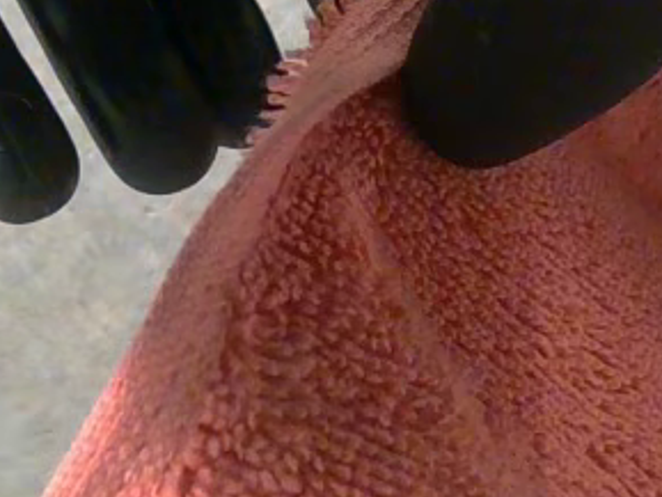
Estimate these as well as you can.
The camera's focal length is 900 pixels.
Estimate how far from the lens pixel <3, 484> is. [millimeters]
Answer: About 596 millimeters from the camera.
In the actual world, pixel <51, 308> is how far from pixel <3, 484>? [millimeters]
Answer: About 124 millimeters apart.
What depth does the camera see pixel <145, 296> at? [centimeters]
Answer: It's about 60.5 centimeters away.
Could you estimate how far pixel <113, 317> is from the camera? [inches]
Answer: I'd say 23.7 inches.
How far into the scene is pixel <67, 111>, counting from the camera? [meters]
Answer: It's roughly 0.585 meters from the lens.
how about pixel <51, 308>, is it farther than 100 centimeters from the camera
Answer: Nope
